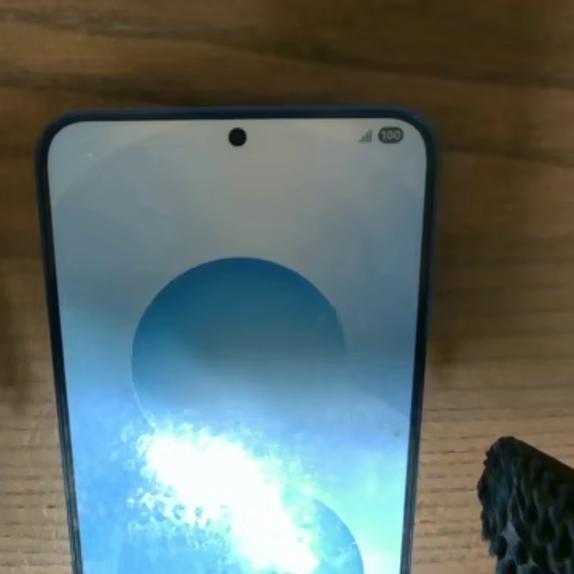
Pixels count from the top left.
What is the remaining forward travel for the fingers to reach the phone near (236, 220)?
24 millimeters.

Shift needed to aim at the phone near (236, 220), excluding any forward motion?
1 millimeter right, then 40 millimeters up.

